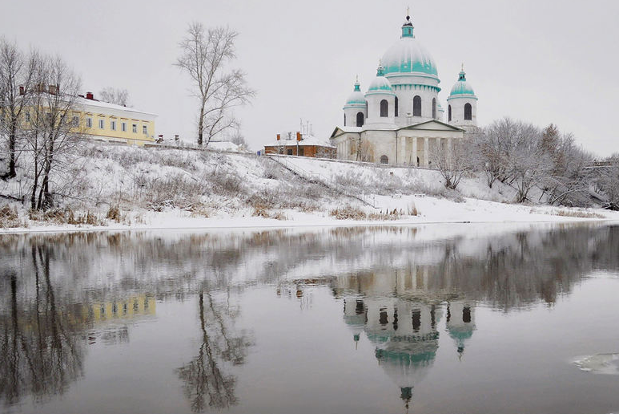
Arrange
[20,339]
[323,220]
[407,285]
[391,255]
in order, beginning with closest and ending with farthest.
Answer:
[20,339], [407,285], [391,255], [323,220]

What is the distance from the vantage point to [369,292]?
476 inches

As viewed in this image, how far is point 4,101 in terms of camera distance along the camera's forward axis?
121 ft

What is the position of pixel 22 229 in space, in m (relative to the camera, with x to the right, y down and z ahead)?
(-15.21, 1.22, 30.55)

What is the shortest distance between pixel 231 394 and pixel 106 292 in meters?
6.86

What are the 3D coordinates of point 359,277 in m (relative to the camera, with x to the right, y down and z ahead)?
(1.27, 1.76, 14.32)

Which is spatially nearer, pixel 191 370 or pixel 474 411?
pixel 474 411

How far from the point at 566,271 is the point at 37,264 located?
15.1 metres

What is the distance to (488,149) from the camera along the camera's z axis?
239ft

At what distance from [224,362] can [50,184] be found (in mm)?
35611

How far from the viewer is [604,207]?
74923 millimetres

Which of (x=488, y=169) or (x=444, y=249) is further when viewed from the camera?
(x=488, y=169)

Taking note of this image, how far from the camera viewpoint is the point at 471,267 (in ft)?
53.8

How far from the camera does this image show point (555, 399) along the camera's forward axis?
5883 millimetres

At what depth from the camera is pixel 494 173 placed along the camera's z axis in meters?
70.9

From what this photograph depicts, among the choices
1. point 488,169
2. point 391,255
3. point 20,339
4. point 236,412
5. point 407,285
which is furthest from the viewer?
point 488,169

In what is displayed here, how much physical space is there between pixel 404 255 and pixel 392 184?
36473mm

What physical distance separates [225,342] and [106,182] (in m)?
34.5

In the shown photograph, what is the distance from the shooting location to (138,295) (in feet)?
38.3

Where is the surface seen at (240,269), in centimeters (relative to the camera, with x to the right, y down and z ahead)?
(-188, 172, 1562)

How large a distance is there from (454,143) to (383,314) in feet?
239

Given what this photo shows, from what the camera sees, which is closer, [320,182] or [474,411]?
[474,411]

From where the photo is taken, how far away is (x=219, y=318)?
9.57 metres
